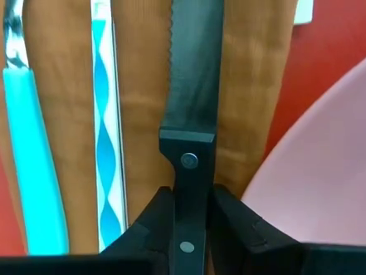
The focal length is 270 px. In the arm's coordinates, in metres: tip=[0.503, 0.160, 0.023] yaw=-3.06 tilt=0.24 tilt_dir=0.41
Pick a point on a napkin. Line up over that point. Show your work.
Napkin: at (140, 83)
Spot straight below the gripper: (190, 190)
Gap right in the image: about -0.021 m
Gap up in the image: about 0.043 m
Image right, in the arm's axes = (cos(yaw), sin(yaw)) = (cos(-3.06), sin(-3.06)) = (-0.997, -0.082)
Image up, in the arm's axes = (-sin(yaw), cos(yaw)) = (0.082, -0.997)
Move = gap right * image right + gap up * image up = -0.021 * (-0.997, -0.082) + 0.043 * (0.082, -0.997) = (0.024, -0.041) m
Target = tip + move = (0.503, 0.160) + (0.024, -0.041) = (0.527, 0.119) m
Length of the move = sqrt(0.024^2 + (-0.041)^2) = 0.048 m
Lined up already (within 0.02 m)? 0.048 >= 0.02, so no
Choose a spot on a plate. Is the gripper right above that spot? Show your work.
Plate: at (341, 166)
Spot straight below the gripper: (190, 190)
Gap right in the image: about 0.054 m
Gap up in the image: about 0.017 m
Image right, in the arm's axes = (cos(yaw), sin(yaw)) = (cos(-3.06), sin(-3.06)) = (-0.997, -0.082)
Image up, in the arm's axes = (-sin(yaw), cos(yaw)) = (0.082, -0.997)
Move = gap right * image right + gap up * image up = 0.054 * (-0.997, -0.082) + 0.017 * (0.082, -0.997) = (-0.052, -0.021) m
Target = tip + move = (0.503, 0.160) + (-0.052, -0.021) = (0.451, 0.139) m
Length of the move = sqrt((-0.052)^2 + (-0.021)^2) = 0.056 m
Lined up (within 0.02 m)? 0.056 >= 0.02, so no
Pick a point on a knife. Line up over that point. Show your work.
Knife: at (192, 91)
Spot straight below the gripper: (190, 190)
Gap right in the image: about -0.002 m
Gap up in the image: about 0.042 m
Image right, in the arm's axes = (cos(yaw), sin(yaw)) = (cos(-3.06), sin(-3.06)) = (-0.997, -0.082)
Image up, in the arm's axes = (-sin(yaw), cos(yaw)) = (0.082, -0.997)
Move = gap right * image right + gap up * image up = -0.002 * (-0.997, -0.082) + 0.042 * (0.082, -0.997) = (0.005, -0.042) m
Target = tip + move = (0.503, 0.160) + (0.005, -0.042) = (0.508, 0.118) m
Length of the move = sqrt(0.005^2 + (-0.042)^2) = 0.042 m
Lined up already (within 0.02 m)? 0.042 >= 0.02, so no
